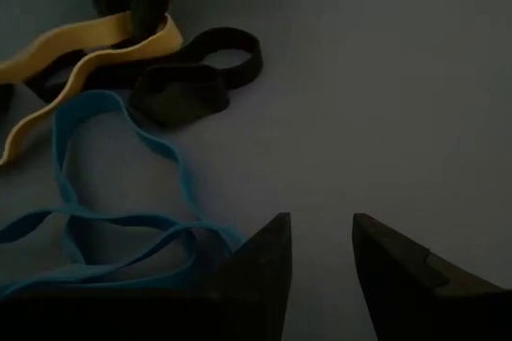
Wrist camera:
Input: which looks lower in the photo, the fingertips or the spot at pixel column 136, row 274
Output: the spot at pixel column 136, row 274
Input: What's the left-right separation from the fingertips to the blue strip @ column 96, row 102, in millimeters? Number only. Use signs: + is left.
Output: 127
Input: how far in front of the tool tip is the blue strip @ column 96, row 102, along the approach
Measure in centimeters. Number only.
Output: 8.6
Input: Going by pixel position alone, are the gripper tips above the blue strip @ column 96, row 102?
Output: no
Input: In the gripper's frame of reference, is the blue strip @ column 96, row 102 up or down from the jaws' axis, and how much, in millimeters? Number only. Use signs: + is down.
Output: -31
